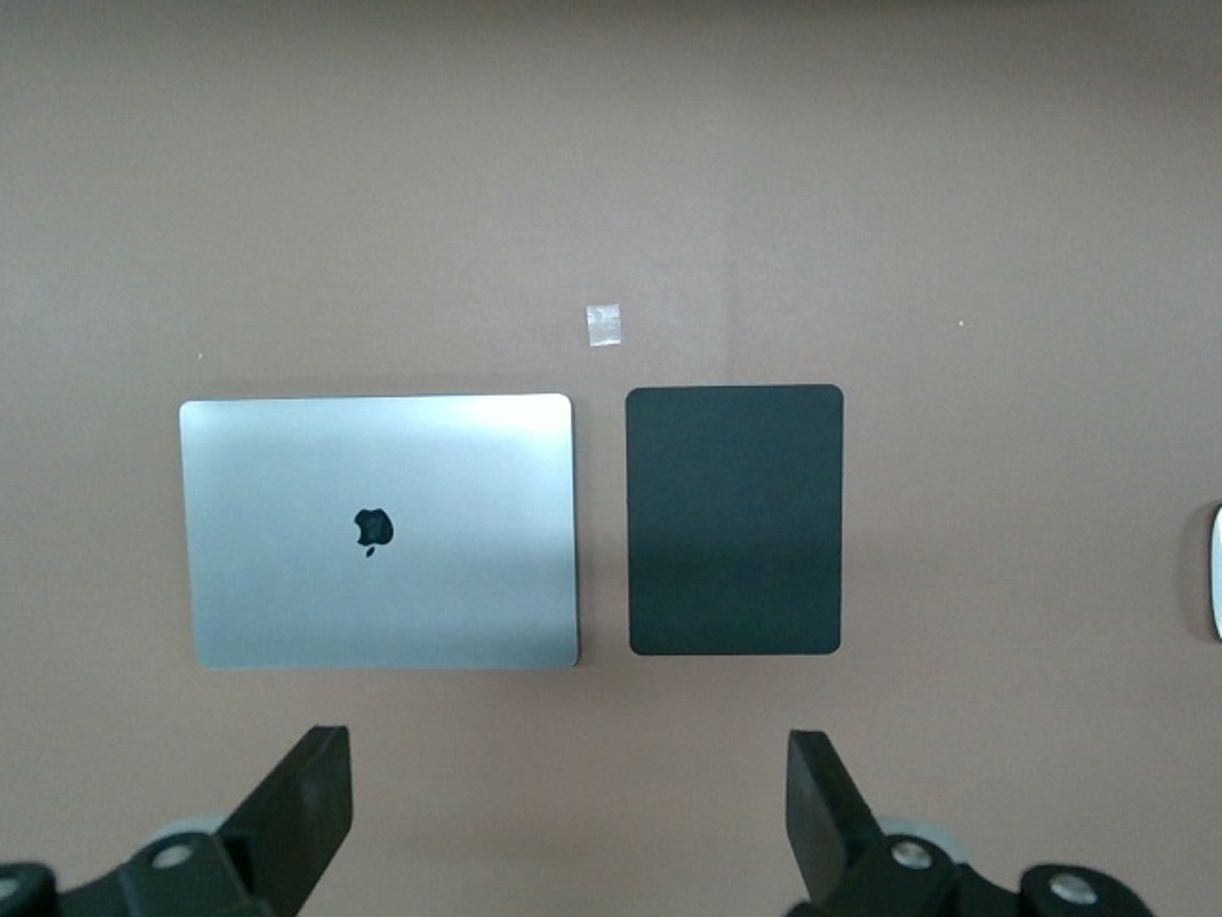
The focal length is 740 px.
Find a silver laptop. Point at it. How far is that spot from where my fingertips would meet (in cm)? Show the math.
Where the fingertips would meet: at (570, 746), depth ~ 16.4 cm
Silver laptop: at (371, 533), depth ~ 56.8 cm
Ahead = object depth - fingertip depth = 56.8 - 16.4 = 40.4 cm
Right of the fingertips ~ -17.8 cm
Down from the fingertips ~ -1.1 cm
Distance = sqrt(ahead**2 + right**2 + down**2) = sqrt(40.4**2 + (-17.8)**2 + (-1.1)**2) = 44.2 cm
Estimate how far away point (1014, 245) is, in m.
0.54
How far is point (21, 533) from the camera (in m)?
0.59
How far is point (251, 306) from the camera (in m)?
0.57
